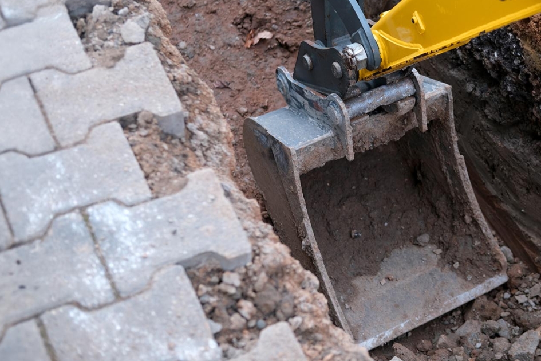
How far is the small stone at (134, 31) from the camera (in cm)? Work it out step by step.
Endpoints: (120, 31), (145, 31)
Actual size ≈ 9.2 cm
Apparent size = 145 - 120 = 25 px
Focal length ≈ 690 px
Distance from the camera = focal length · actual size / apparent size = 690 · 9.2 / 25 = 253.9 cm
